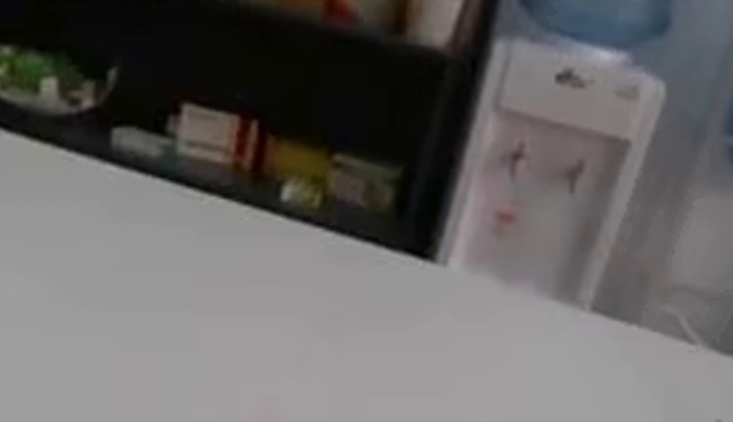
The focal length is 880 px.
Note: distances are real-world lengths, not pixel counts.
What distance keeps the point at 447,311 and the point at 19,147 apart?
41.1 centimetres

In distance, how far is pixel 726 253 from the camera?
190.1 cm

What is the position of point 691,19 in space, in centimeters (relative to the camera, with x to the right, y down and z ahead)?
(61.4, -35.6, 179.2)

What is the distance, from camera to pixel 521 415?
20.46 inches

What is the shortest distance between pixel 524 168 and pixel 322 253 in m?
0.994

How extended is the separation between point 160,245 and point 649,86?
111.8cm

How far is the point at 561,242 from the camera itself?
65.47 inches

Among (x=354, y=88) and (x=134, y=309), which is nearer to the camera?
(x=134, y=309)

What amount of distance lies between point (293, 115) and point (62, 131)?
52.9 centimetres

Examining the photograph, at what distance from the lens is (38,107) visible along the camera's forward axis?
2003 millimetres

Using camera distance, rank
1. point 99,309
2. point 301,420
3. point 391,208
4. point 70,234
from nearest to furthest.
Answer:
point 301,420, point 99,309, point 70,234, point 391,208

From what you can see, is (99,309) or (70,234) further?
(70,234)

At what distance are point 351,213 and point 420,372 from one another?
53.73 inches

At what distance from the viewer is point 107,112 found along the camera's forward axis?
7.154 feet

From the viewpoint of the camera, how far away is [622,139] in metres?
1.571

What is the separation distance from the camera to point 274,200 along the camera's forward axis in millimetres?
1861

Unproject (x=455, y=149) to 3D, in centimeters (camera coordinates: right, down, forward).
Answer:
(17.0, -11.4, 177.8)

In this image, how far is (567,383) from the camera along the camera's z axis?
57.0 centimetres

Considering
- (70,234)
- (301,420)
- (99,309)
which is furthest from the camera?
(70,234)

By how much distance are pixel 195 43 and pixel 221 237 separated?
1.492 meters

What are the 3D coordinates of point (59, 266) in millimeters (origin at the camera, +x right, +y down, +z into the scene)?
(-205, 37, 567)

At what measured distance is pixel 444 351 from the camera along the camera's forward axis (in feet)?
1.894

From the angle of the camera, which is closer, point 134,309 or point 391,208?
point 134,309
